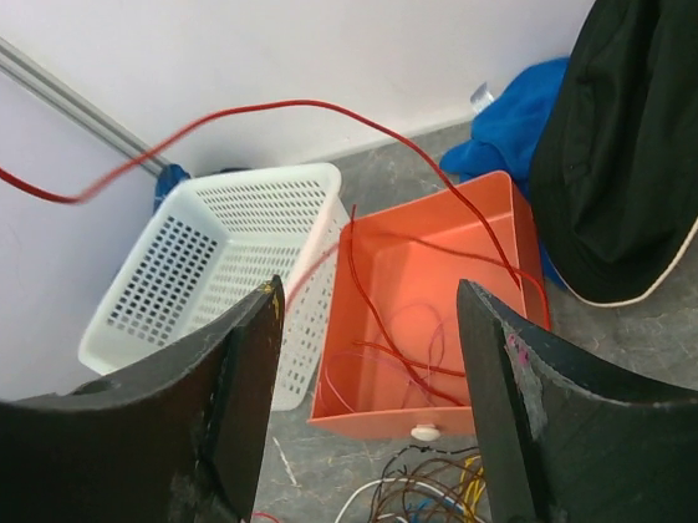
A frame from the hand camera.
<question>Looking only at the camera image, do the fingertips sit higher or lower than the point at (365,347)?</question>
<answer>The fingertips are higher in the camera image.</answer>
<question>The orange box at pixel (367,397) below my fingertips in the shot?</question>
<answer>Yes.</answer>
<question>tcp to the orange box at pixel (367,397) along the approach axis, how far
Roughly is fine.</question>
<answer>Counting only the direction the gripper points, the orange box is ahead of the jaw tips by 8 cm.</answer>
